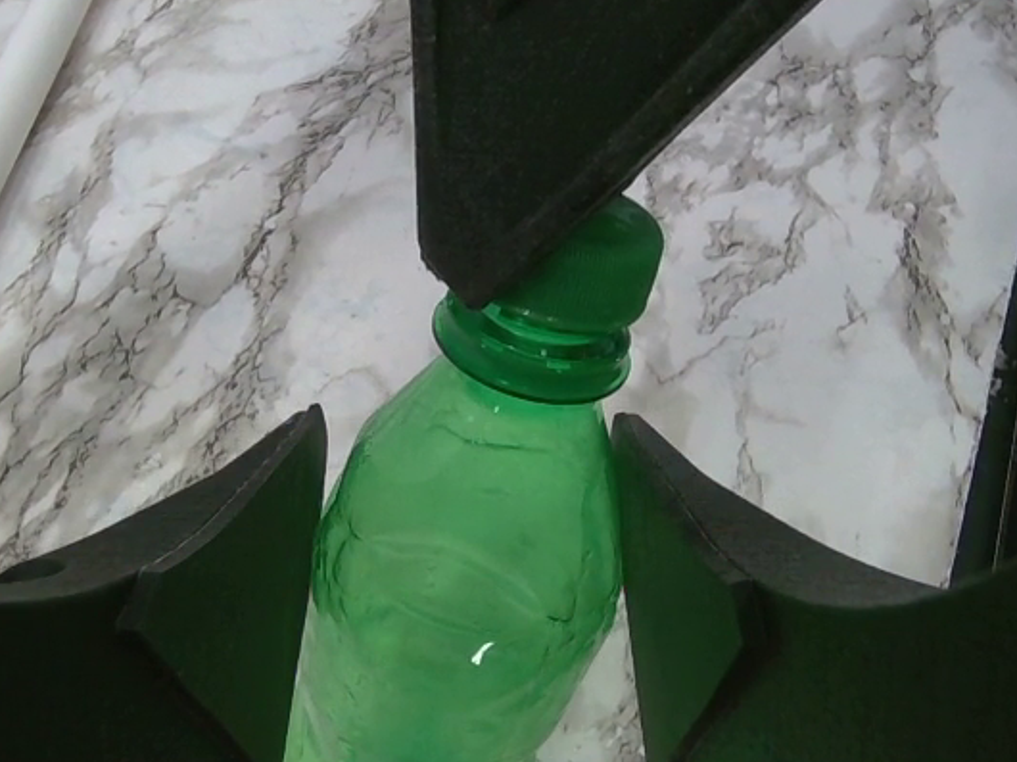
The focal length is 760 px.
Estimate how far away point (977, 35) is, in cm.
44.2
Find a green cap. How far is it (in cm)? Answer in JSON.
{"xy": [593, 285], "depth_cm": 10.2}
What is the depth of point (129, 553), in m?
0.081
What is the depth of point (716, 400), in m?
0.303
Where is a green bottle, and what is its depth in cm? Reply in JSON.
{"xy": [469, 549], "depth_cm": 11.8}
